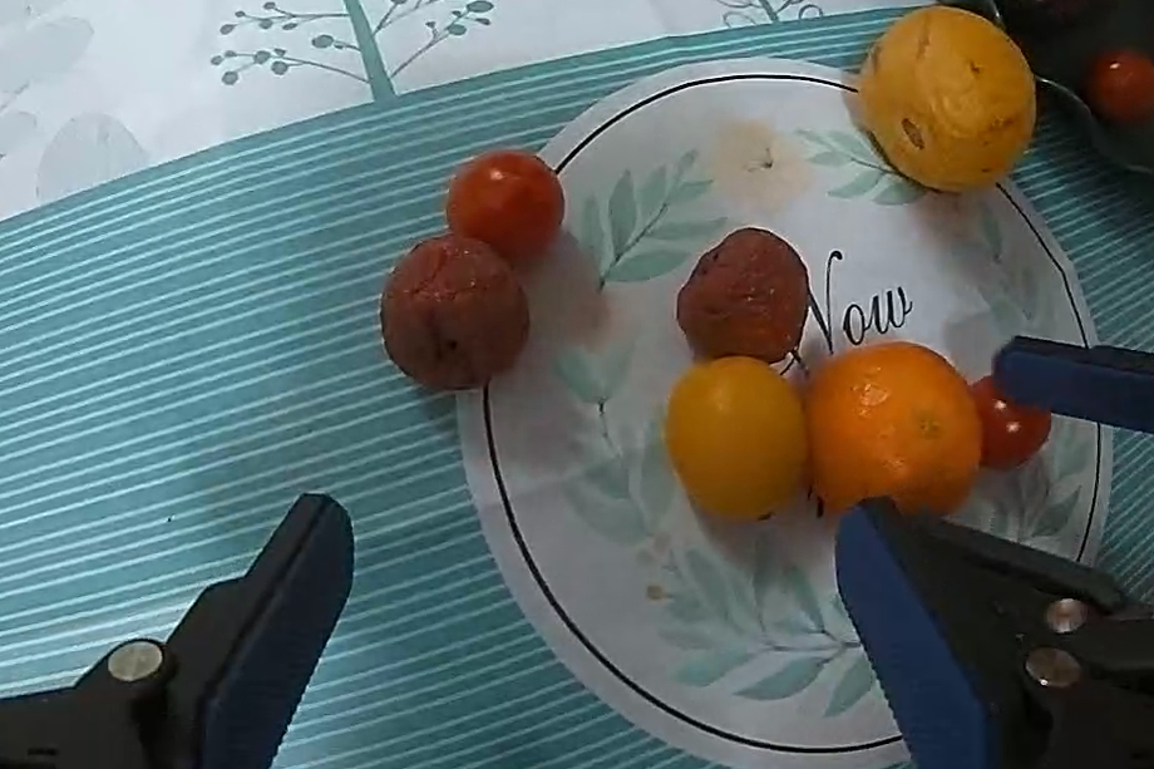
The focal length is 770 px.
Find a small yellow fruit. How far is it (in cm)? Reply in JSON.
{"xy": [731, 417], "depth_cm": 15.7}
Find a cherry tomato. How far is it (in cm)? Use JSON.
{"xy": [502, 201], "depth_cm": 16.8}
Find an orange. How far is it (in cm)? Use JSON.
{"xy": [892, 417], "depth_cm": 15.6}
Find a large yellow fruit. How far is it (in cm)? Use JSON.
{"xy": [948, 93], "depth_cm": 18.3}
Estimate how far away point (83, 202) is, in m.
0.174
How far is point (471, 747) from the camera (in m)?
0.149
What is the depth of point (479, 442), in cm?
17.3
